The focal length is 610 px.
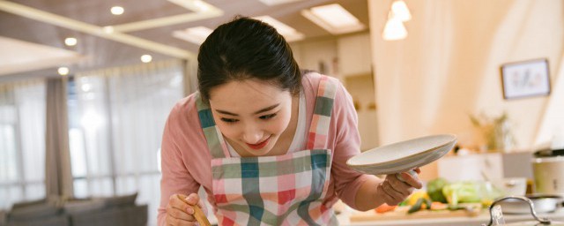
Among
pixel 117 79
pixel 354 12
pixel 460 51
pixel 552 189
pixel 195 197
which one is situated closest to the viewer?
pixel 195 197

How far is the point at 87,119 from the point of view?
7527 mm

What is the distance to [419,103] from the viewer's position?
4867 millimetres

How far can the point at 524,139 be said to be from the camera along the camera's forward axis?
4602mm

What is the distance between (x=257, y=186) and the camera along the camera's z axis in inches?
49.6

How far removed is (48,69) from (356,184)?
617 cm

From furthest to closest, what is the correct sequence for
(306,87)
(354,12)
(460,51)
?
(354,12) > (460,51) > (306,87)

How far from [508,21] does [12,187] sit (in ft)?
15.4

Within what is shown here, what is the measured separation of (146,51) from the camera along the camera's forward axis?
24.2 ft

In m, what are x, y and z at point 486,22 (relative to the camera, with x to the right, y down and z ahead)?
(1.57, -0.70, 4.70)

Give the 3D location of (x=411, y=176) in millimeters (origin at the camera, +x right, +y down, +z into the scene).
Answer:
(225, 110, 1062)

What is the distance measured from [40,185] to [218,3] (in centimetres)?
276

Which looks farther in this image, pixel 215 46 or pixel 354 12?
pixel 354 12

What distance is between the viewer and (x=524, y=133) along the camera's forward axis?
4613mm

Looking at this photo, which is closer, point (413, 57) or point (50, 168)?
point (413, 57)

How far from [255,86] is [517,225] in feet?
1.62

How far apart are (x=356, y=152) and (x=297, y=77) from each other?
223mm

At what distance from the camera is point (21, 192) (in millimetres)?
5957

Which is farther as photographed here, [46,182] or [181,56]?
[181,56]

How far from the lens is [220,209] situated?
1.32 meters

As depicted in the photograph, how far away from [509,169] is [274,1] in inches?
100

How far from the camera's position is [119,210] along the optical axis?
21.6 ft

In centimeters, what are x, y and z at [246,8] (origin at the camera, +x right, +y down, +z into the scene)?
(-32, -95, 555)
